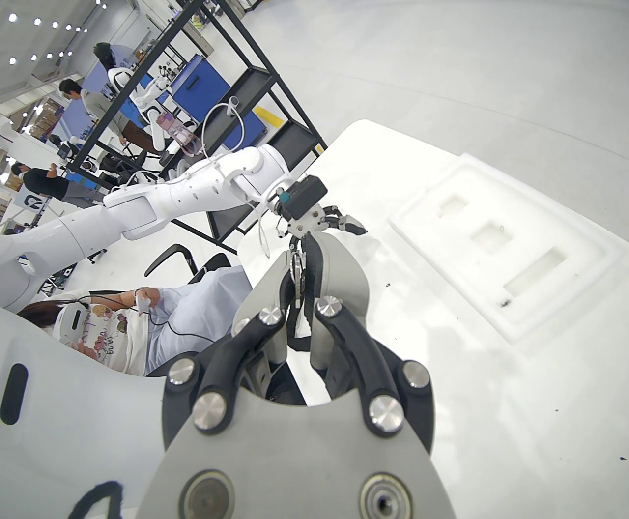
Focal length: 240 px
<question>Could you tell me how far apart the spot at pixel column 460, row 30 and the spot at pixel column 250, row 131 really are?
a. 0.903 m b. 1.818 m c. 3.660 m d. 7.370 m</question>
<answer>b.</answer>
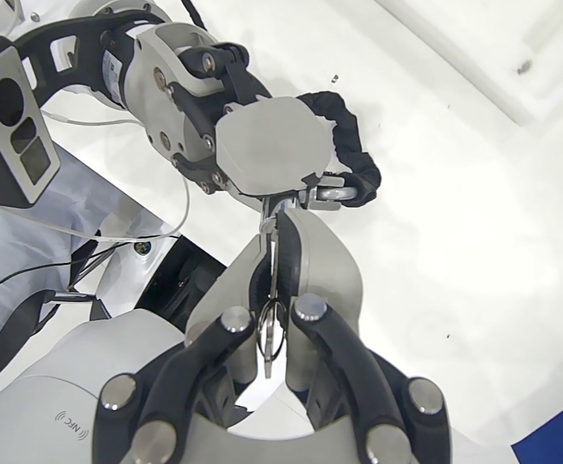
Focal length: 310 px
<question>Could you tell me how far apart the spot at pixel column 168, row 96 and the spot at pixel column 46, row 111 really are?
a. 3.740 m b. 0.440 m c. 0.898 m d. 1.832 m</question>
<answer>b.</answer>
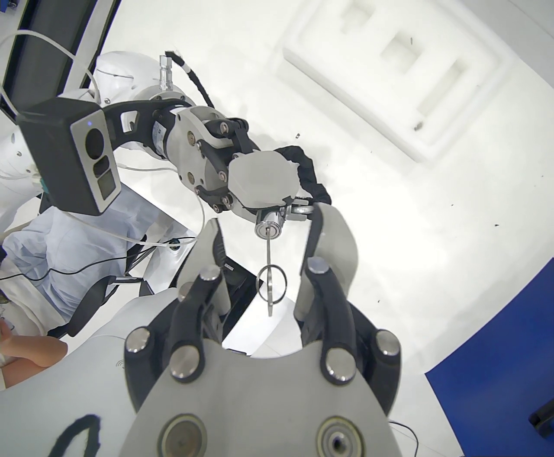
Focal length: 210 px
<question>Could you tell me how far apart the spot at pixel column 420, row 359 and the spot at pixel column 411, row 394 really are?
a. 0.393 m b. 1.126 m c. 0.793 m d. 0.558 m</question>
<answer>b.</answer>
